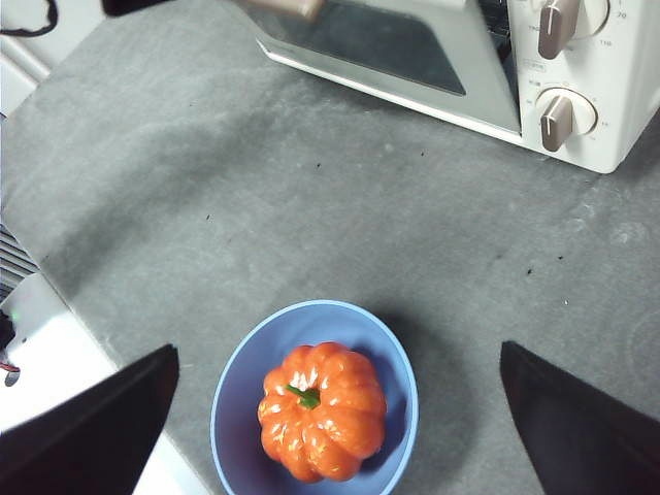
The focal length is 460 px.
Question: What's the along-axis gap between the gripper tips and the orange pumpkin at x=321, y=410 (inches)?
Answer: 4.5 in more.

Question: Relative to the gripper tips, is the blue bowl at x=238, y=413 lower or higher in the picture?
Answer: The blue bowl at x=238, y=413 is lower in the picture.

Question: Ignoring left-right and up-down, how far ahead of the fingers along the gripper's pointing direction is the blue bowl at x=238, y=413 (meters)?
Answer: Still 0.146 m.

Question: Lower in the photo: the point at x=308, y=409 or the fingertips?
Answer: In the photo, the point at x=308, y=409 appears lower than the fingertips.

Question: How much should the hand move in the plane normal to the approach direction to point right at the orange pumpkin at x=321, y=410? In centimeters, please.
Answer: Shift 1.1 cm to the left and 11.6 cm down.

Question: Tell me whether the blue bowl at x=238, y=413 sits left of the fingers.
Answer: yep

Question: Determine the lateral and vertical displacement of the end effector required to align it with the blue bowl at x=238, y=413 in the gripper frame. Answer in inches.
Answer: In the tool frame, pointing the fingers straight at the blue bowl at x=238, y=413 calls for a shift of 2.6 in to the left and 5.7 in down.

